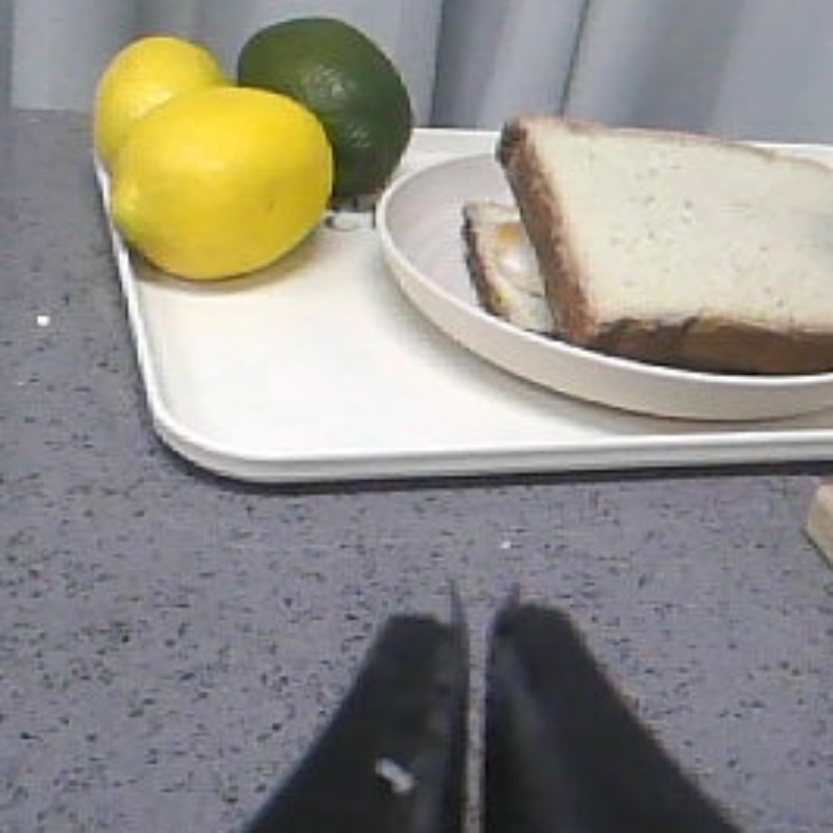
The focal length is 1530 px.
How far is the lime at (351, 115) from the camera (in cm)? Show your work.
Physical size ≈ 6.7 cm
Opposite edges: (276, 25), (392, 164)
Apparent size = √((392 - 276)² + (164 - 25)²) = 181 px
Distance from the camera = focal length · physical size / apparent size = 1530 · 6.7 / 181 = 56.6 cm
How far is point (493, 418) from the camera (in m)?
0.47
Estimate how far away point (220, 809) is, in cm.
31.3
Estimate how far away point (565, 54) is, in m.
0.70
